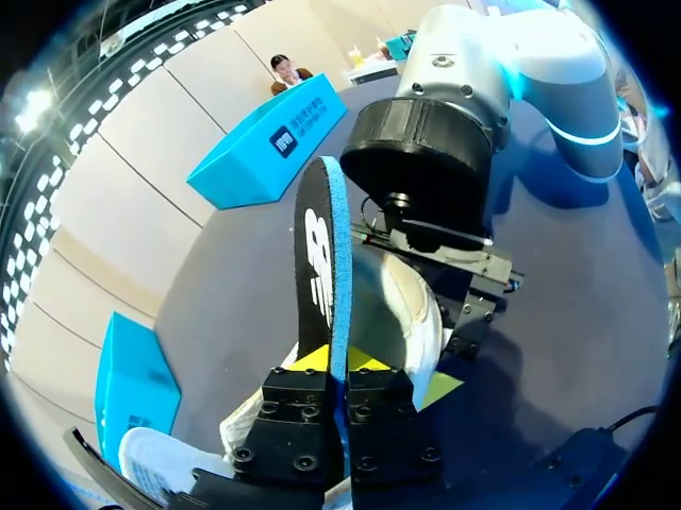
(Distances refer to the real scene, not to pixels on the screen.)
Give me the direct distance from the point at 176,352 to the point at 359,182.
472 millimeters.
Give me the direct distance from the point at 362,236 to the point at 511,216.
167 millimeters.
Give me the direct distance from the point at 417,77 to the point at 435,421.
252 millimeters.
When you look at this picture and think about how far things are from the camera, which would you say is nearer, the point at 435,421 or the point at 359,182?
The point at 359,182.
